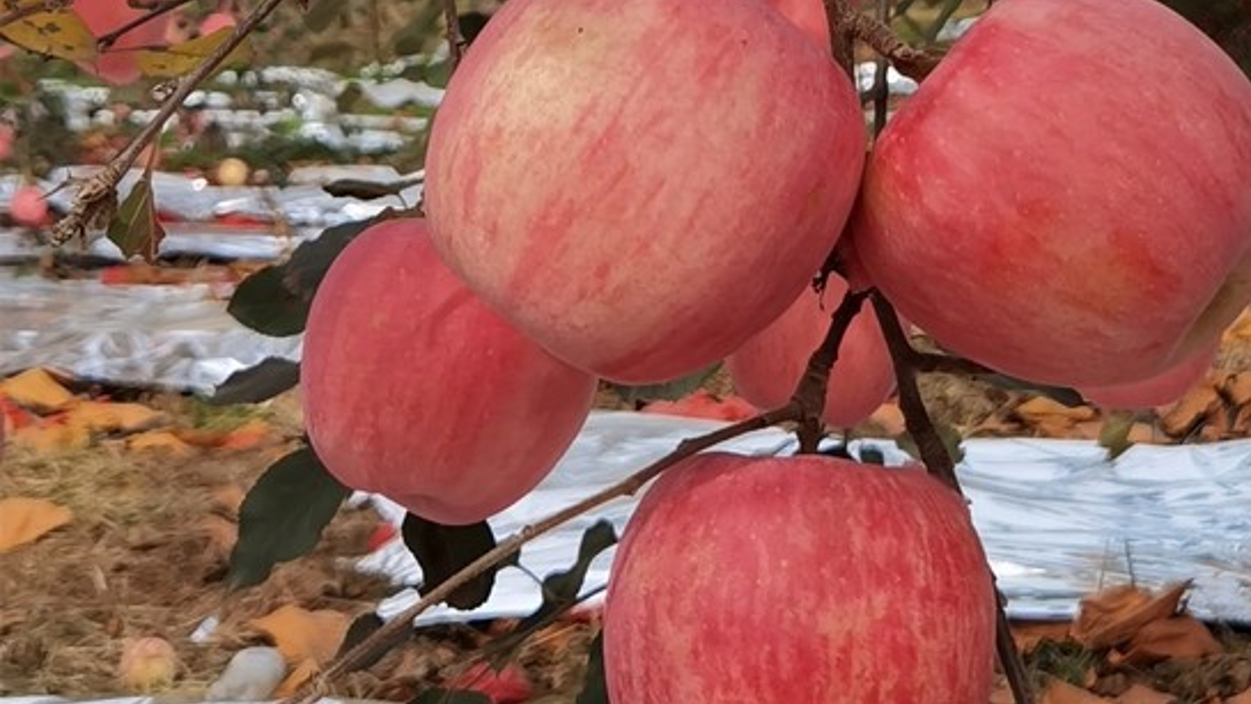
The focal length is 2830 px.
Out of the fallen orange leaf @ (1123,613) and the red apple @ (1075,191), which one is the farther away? The fallen orange leaf.
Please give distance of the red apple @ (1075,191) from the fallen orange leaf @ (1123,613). Close to 43.9 in.
